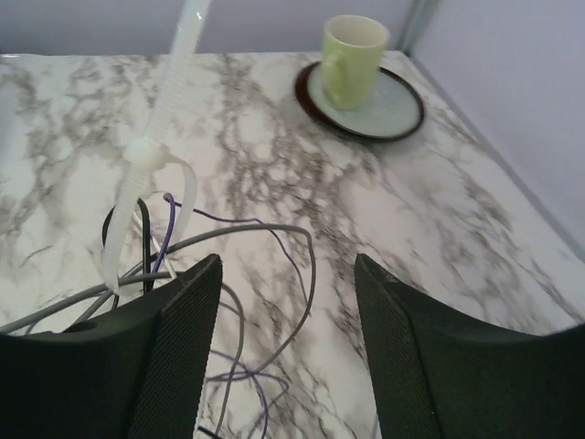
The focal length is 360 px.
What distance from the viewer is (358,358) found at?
32.9cm

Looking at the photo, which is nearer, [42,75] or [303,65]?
[42,75]

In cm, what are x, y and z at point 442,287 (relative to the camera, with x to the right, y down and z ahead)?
(16.2, 7.2, 39.0)

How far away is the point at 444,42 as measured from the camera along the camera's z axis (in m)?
0.669

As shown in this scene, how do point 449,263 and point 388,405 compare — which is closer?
point 388,405

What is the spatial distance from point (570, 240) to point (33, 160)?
68.4 centimetres

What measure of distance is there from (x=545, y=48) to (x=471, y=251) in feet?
1.051

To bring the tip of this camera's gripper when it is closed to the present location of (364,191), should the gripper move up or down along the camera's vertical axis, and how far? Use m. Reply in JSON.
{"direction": "up", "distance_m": 0.056}

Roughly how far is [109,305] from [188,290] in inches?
10.58

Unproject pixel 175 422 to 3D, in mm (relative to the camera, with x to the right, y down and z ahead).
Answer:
(-29, 49, 87)

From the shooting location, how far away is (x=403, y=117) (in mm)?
531

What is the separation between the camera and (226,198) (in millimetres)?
419

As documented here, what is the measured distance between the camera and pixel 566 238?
0.478 m

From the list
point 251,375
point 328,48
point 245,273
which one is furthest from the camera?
point 328,48

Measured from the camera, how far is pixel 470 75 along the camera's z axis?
0.623 m

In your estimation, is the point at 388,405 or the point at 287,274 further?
the point at 287,274

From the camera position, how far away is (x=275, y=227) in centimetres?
40.5

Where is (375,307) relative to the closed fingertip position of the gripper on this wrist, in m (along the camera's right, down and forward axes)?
(0.030, 0.008, -0.042)

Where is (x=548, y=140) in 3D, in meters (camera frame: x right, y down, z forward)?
(0.364, -0.116, 0.507)

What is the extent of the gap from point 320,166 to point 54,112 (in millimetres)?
354

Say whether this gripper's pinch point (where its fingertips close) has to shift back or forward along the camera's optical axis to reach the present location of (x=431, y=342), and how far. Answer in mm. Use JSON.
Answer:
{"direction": "back", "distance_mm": 83}

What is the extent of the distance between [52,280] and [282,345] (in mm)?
221

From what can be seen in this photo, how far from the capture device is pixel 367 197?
455 mm

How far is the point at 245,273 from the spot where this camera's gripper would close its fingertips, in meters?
0.222

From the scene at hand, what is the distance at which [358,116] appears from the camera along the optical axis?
1.716 feet

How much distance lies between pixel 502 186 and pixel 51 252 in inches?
22.16

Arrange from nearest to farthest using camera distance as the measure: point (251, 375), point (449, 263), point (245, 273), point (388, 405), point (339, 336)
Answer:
point (388, 405)
point (251, 375)
point (339, 336)
point (245, 273)
point (449, 263)
